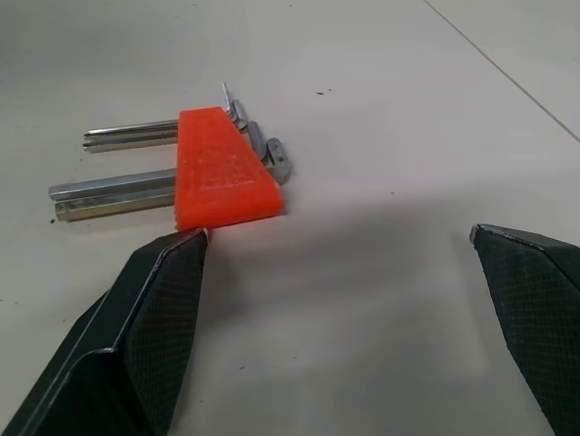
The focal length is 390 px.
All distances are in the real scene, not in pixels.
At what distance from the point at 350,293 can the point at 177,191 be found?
55 millimetres

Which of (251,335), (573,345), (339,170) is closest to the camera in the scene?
(573,345)

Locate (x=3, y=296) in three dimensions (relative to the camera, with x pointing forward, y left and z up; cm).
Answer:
(9.1, 6.9, -1.9)

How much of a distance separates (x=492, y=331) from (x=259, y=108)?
104 mm

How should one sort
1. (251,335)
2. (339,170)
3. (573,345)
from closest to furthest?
(573,345), (251,335), (339,170)

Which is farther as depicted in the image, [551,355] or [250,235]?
[250,235]

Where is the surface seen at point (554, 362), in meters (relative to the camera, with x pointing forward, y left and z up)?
(0.069, -0.048, -0.026)

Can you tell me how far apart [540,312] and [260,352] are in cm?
5.9

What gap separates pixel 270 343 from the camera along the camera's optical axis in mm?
91

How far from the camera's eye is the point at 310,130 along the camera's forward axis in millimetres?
139

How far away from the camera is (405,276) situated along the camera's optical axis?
0.11m

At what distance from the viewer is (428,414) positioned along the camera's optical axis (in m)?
0.08

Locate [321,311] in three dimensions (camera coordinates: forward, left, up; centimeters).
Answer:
(9.8, -0.8, -2.3)

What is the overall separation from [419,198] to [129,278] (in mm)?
91

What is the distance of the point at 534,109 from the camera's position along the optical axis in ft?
0.54

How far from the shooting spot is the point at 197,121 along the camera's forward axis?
0.416 ft

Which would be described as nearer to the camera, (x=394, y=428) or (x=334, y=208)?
(x=394, y=428)

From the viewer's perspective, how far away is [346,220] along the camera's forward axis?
116 mm

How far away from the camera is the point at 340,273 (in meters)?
0.10

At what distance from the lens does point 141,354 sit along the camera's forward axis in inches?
2.44

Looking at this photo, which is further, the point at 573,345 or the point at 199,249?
the point at 199,249

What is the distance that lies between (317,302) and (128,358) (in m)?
0.05

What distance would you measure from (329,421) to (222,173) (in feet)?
0.23
